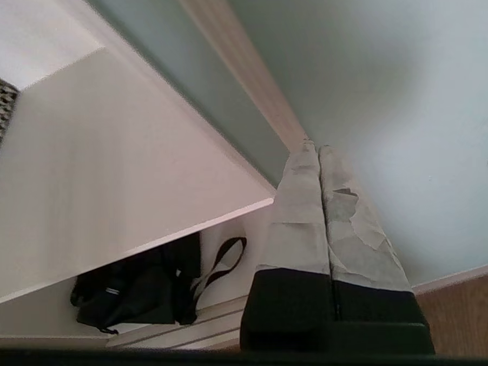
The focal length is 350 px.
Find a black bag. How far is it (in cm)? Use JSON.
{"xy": [143, 289], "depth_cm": 92.4}
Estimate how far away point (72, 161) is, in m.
0.639
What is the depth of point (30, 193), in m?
0.643
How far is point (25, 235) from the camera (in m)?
0.601
